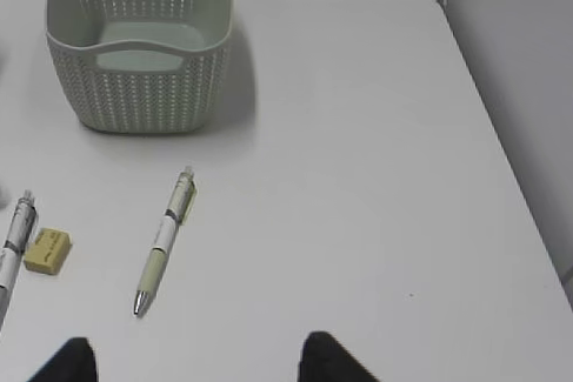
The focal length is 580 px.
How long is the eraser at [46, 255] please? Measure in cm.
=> 3.3
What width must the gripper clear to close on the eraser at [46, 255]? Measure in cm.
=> 2.4
